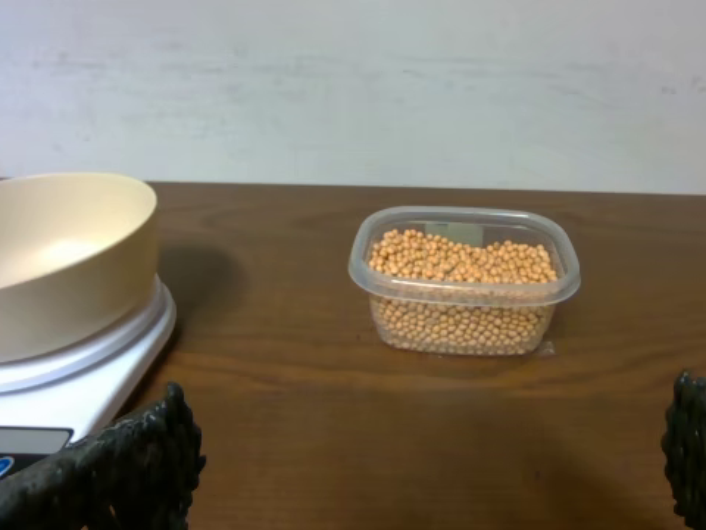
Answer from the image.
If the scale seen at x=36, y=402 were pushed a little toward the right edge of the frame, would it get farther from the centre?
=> No
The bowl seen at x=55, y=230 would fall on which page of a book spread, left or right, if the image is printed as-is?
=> Left
